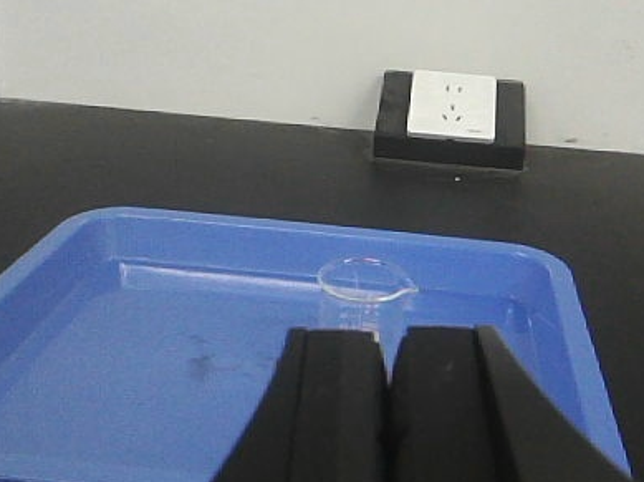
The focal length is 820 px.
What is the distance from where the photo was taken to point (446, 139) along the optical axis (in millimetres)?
761

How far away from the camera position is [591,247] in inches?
24.02

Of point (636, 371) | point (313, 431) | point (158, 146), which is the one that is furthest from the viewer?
point (158, 146)

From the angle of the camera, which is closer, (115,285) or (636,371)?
(636,371)

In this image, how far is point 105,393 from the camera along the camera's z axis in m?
0.432

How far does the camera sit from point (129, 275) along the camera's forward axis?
54.6 cm

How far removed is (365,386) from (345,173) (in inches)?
25.24

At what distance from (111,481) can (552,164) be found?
559mm

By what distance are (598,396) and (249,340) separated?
193 millimetres

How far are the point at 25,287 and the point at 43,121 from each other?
38.4 cm

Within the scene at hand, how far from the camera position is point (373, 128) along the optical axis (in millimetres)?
859

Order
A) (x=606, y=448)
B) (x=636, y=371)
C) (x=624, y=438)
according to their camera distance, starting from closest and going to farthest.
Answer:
1. (x=606, y=448)
2. (x=624, y=438)
3. (x=636, y=371)

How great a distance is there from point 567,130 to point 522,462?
794mm

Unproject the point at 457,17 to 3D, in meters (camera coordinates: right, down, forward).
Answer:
(0.136, -0.224, 0.798)

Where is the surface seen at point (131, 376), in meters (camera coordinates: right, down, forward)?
(-0.098, 0.070, 0.445)

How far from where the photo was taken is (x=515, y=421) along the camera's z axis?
0.295ft

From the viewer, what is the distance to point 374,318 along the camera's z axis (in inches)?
16.92

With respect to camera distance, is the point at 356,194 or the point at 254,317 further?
the point at 356,194

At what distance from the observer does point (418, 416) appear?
9.5 centimetres

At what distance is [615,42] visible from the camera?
78.4 centimetres

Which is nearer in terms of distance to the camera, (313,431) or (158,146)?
(313,431)

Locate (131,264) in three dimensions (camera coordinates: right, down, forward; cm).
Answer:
(-12.5, 1.4, 55.6)

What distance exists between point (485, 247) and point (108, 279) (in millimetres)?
243
